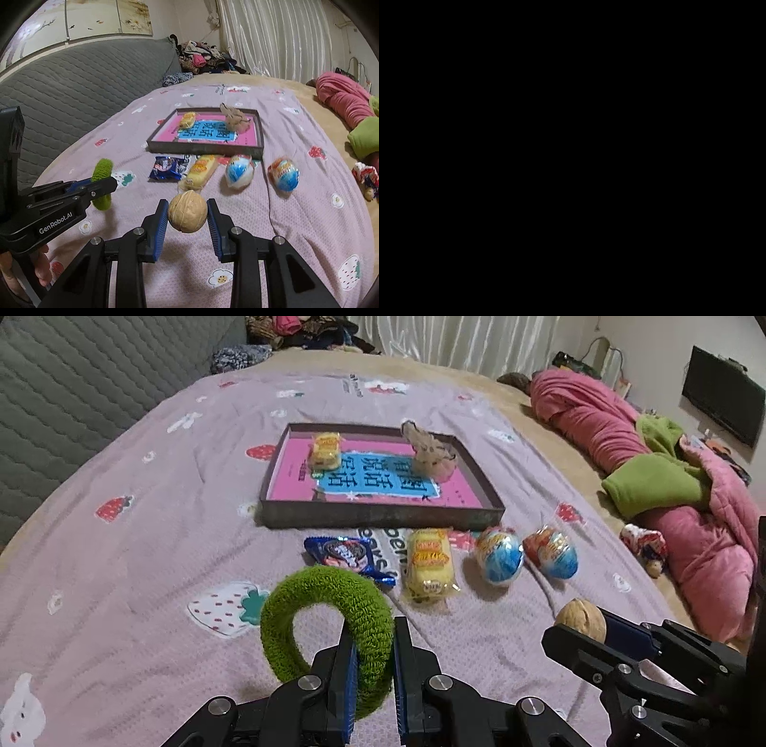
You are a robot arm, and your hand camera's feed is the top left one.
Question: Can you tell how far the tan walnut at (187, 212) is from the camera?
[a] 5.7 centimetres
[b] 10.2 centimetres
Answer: b

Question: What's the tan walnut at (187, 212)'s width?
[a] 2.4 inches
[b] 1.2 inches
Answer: b

